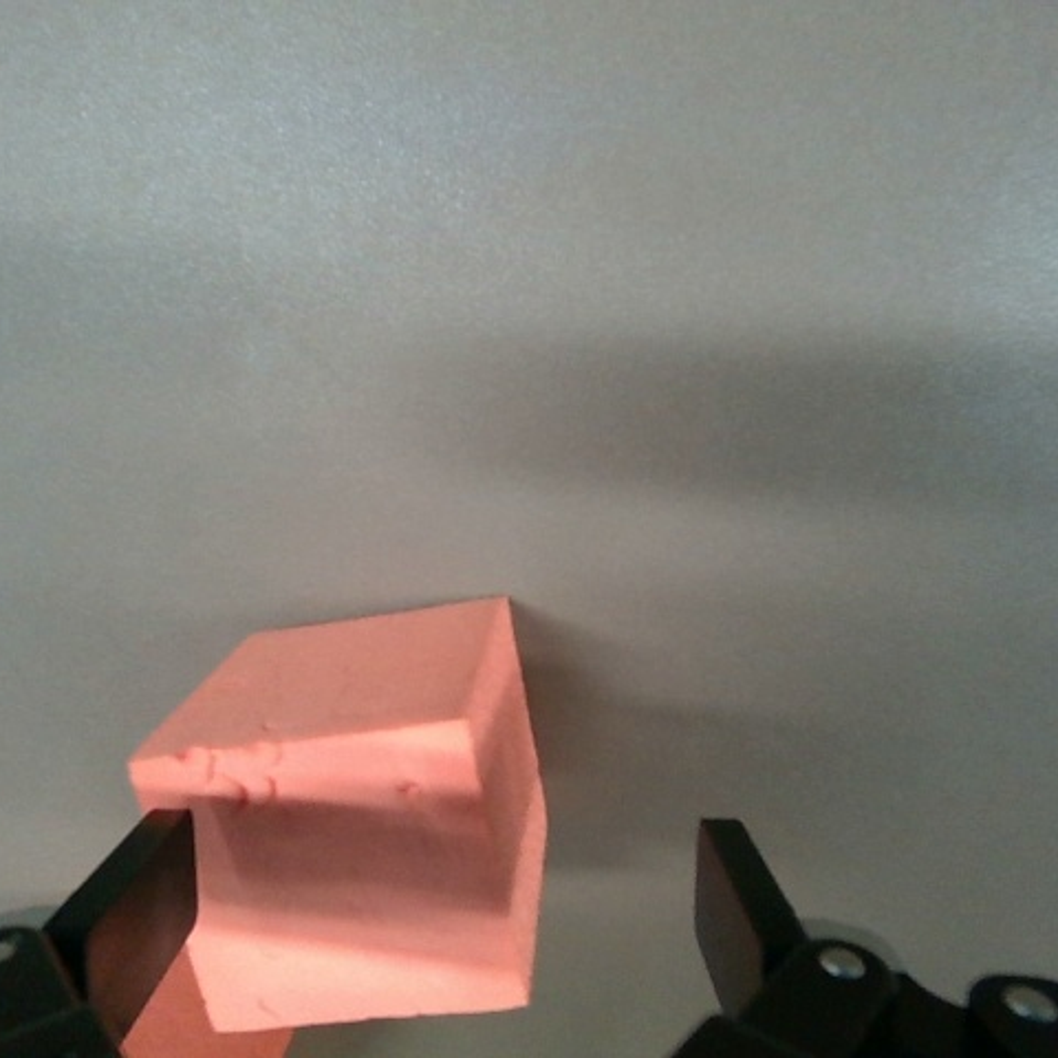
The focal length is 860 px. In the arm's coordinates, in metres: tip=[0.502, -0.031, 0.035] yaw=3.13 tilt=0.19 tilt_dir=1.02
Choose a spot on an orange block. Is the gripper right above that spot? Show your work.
Orange block: at (364, 849)
Going straight down, the gripper lands at: (447, 861)
Gap right in the picture ≈ -0.011 m
Gap up in the picture ≈ 0.013 m
Picture right, in the arm's axes = (cos(yaw), sin(yaw)) = (cos(3.13), sin(3.13)) = (-1.000, 0.012)
Picture up, in the arm's axes = (-sin(yaw), cos(yaw)) = (-0.012, -1.000)
Move = gap right * picture right + gap up * picture up = -0.011 * (-1.000, 0.012) + 0.013 * (-0.012, -1.000) = (0.011, -0.013) m
Goal = tip + move = (0.502, -0.031) + (0.011, -0.013) = (0.513, -0.044) m
Distance to move = sqrt(0.011^2 + (-0.013)^2) = 0.017 m
Lined up (within 0.02 m)? 0.017 < 0.02, so yes
